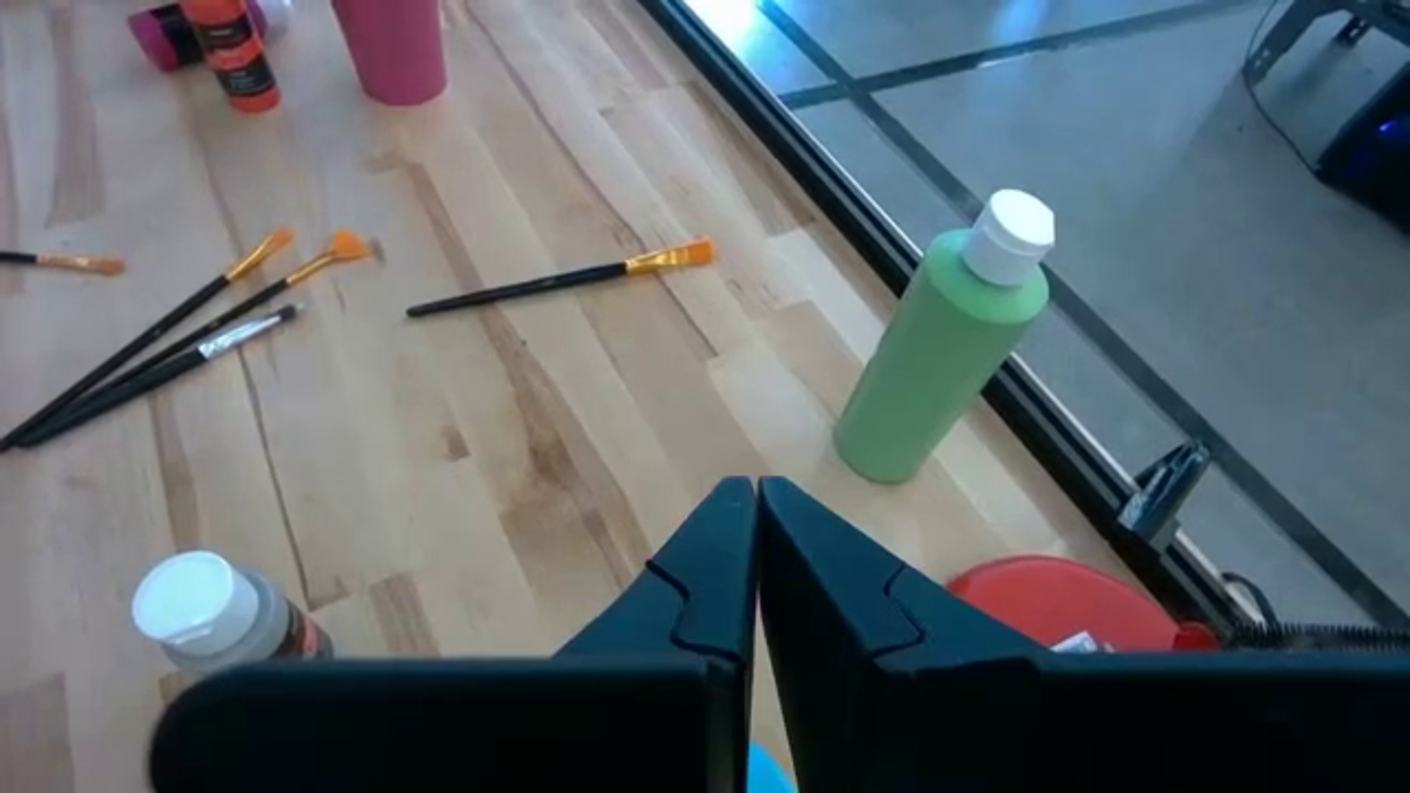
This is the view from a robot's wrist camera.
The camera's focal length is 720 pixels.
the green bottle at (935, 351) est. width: 4.8 cm
